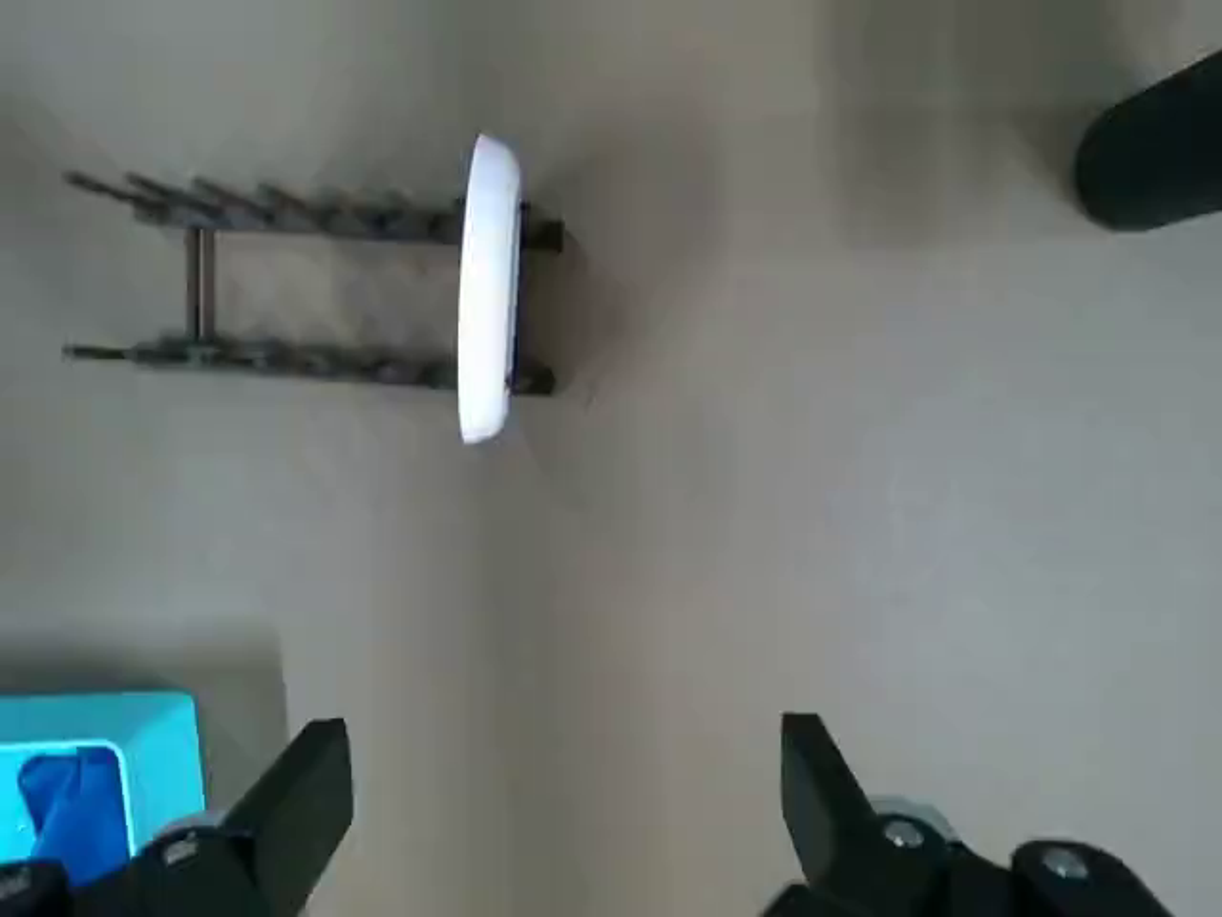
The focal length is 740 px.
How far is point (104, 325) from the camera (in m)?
0.551
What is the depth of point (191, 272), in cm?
54.5
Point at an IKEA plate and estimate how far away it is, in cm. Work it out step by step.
Location: (491, 287)
Edge pixels: (482, 441), (494, 139)
Size in pixels = sqrt((494 - 482)^2 + (441 - 139)^2) = 302 px
Actual size: about 16.3 cm
Depth = focal length * actual size / size in pixels = 740 * 16.3 / 302 = 39.9 cm
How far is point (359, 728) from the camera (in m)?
0.591
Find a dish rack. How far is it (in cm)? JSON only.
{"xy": [289, 362], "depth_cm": 54.5}
